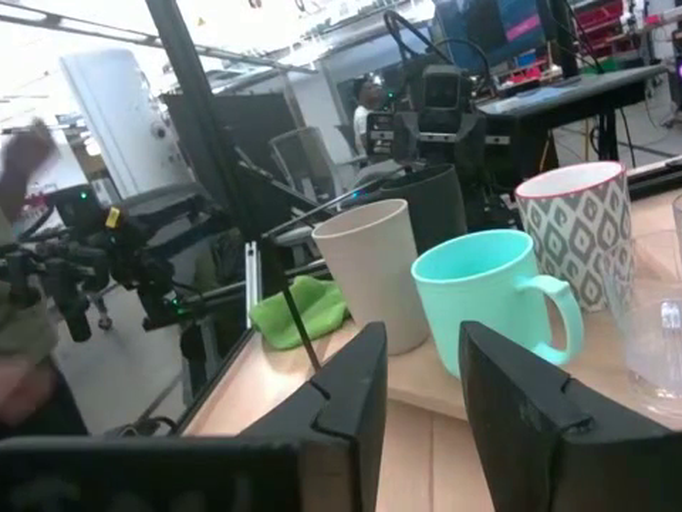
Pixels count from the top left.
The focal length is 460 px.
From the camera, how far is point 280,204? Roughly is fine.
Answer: around 80 cm
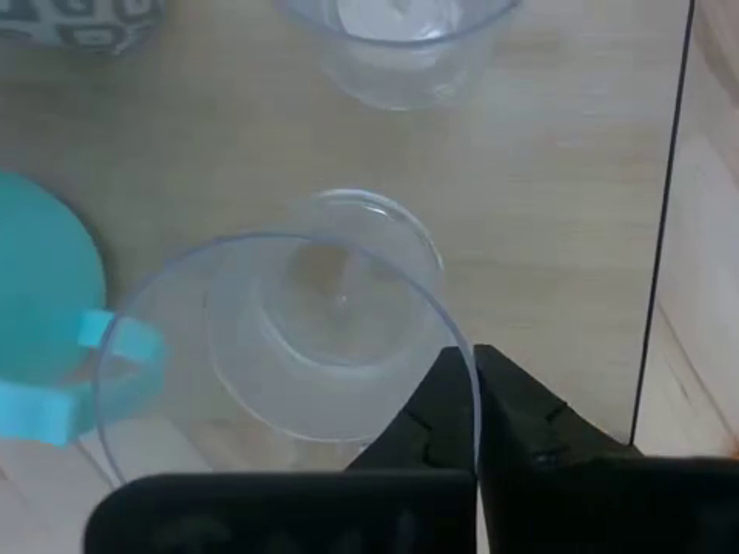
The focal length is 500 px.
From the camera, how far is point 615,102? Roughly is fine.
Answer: around 17 cm
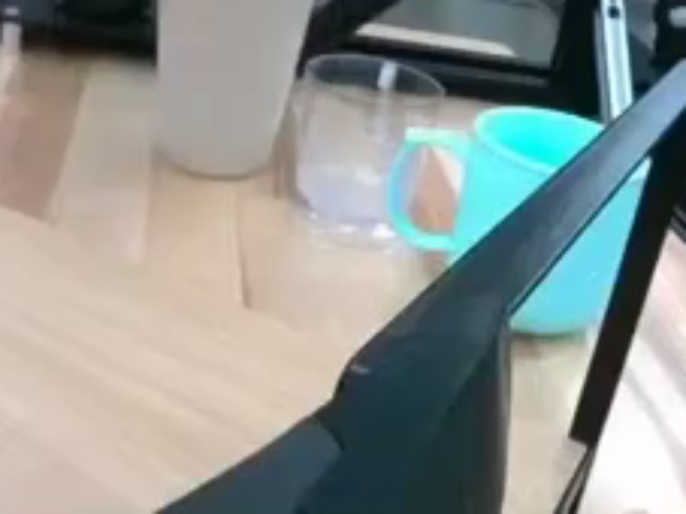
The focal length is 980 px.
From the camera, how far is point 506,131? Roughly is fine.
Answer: around 48 cm
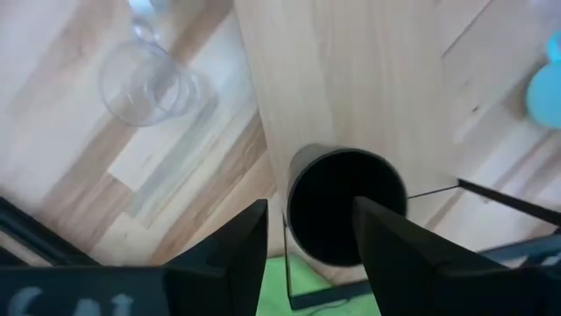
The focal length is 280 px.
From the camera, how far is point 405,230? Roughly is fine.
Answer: around 8 cm
